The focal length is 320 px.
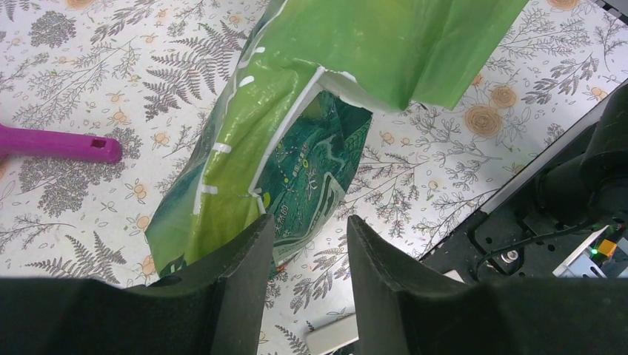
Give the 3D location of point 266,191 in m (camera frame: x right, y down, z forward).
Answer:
(-0.025, 0.005, 0.161)

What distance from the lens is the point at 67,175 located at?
1.104 feet

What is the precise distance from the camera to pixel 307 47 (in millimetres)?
134

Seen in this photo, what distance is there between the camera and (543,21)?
38.7cm

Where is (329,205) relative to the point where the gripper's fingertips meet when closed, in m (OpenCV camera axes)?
(0.012, 0.000, 0.093)

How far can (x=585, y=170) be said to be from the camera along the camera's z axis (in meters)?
0.219

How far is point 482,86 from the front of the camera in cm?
35.9

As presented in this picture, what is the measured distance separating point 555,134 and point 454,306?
15.15 inches

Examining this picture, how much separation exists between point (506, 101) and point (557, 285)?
383mm

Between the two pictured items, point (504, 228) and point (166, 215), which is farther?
point (504, 228)

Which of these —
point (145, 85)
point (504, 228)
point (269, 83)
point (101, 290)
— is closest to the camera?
point (101, 290)

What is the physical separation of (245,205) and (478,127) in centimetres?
29.9

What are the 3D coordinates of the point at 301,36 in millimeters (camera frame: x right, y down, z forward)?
(-6, -62, 136)

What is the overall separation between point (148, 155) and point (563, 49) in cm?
49.3

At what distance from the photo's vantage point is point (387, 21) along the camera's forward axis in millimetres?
139

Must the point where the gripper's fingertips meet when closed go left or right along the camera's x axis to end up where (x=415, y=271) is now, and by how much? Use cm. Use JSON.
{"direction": "right", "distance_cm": 2.8}

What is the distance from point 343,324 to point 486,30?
0.244 m

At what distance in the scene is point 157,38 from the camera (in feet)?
1.289

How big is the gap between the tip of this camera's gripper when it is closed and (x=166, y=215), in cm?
7.6

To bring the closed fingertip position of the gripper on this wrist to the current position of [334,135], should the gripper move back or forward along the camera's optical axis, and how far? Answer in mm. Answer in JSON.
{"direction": "forward", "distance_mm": 78}

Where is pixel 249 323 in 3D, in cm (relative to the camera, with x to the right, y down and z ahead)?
(-2.0, 4.3, 9.6)

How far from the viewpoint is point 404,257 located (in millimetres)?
94

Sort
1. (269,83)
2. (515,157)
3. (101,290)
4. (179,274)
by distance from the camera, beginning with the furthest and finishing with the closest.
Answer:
(515,157), (269,83), (179,274), (101,290)

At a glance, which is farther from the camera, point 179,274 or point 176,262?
point 176,262

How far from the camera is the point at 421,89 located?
126 mm

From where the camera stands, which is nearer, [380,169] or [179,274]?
[179,274]

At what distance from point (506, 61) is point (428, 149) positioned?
15.4cm
